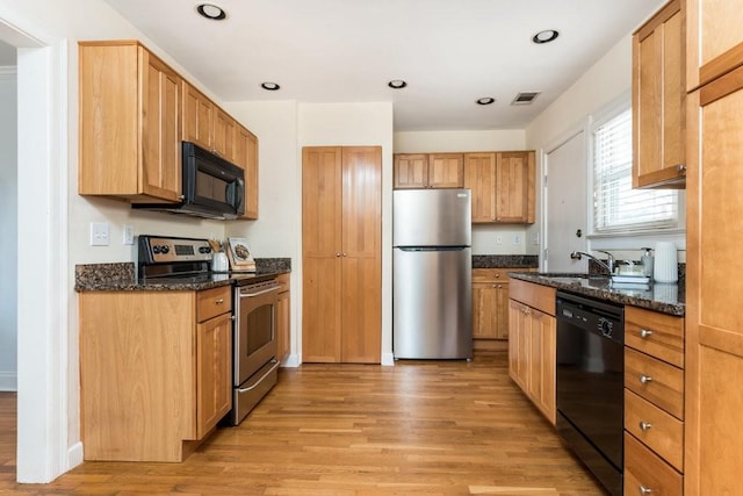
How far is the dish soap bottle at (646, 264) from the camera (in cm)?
200.2
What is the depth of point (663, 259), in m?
1.86
